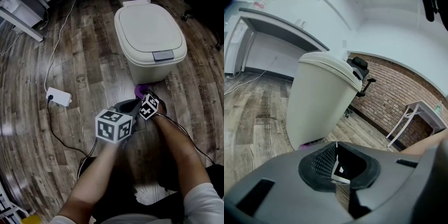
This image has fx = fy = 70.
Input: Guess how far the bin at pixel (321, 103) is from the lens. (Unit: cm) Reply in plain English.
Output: Somewhere near 17.0 cm.
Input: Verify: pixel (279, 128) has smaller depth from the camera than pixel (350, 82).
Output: no
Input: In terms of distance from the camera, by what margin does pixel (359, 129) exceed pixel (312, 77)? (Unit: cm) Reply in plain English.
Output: Pixel (359, 129) is farther by 67.4 cm.
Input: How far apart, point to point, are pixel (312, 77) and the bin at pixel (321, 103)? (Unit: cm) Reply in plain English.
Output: Around 7.0 cm.
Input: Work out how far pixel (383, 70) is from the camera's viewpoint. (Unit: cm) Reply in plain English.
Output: 110.3 cm or so.
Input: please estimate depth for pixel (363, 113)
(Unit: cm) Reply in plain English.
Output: Roughly 140.4 cm from the viewpoint.
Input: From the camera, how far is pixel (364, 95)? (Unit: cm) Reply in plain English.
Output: Approximately 91.1 cm.
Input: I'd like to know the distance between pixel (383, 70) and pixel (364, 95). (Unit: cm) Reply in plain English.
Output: Best guess: 90.6 cm.
